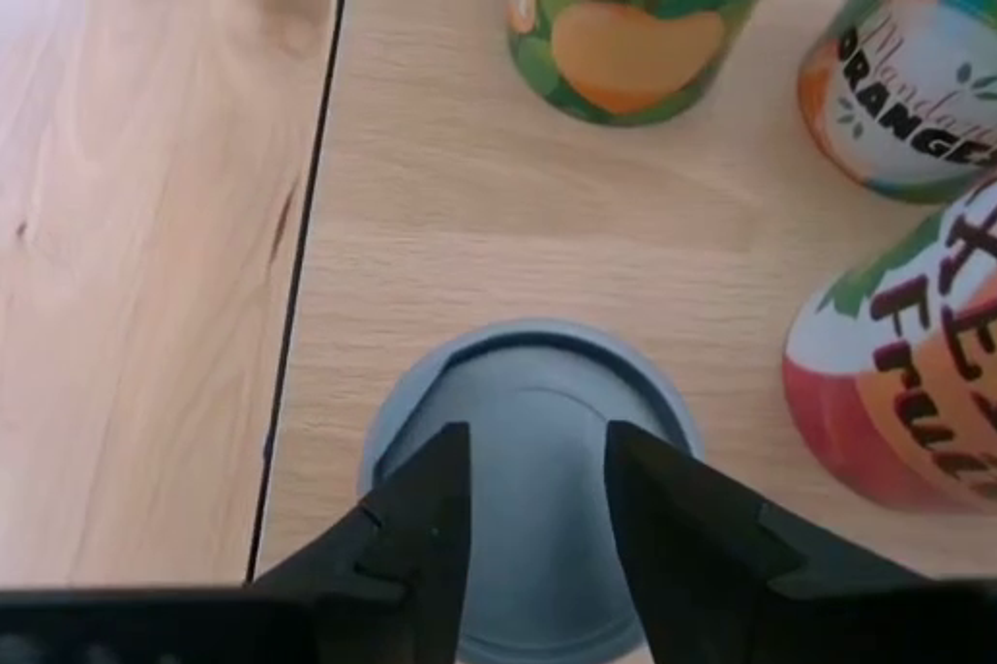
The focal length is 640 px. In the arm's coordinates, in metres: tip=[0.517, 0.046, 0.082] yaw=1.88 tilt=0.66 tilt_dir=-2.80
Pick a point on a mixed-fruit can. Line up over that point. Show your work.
Mixed-fruit can: at (972, 368)
Spot straight below the gripper: (542, 465)
Offset right in the picture ≈ 0.067 m
Offset up in the picture ≈ 0.011 m
Picture right, in the arm's axes = (cos(yaw), sin(yaw)) = (cos(1.88), sin(1.88)) = (-0.304, 0.953)
Picture up, in the arm's axes = (-sin(yaw), cos(yaw)) = (-0.953, -0.304)
Move = offset right × picture right + offset up × picture up = 0.067 × (-0.304, 0.953) + 0.011 × (-0.953, -0.304) = (-0.031, 0.061) m
Goal = tip + move = (0.517, 0.046) + (-0.031, 0.061) = (0.486, 0.107) m
Distance to move = √((-0.031)² + 0.061²) = 0.068 m
Already lined up (within 0.02 m)? 0.068 ≥ 0.02, so no
